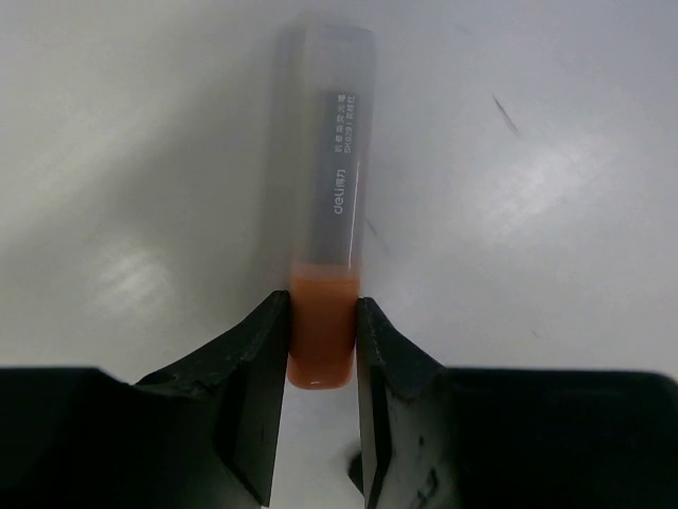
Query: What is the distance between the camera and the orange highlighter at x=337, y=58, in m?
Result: 0.128 metres
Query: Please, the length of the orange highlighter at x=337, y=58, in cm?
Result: 11.8 centimetres
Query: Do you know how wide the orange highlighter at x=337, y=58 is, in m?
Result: 0.022 metres
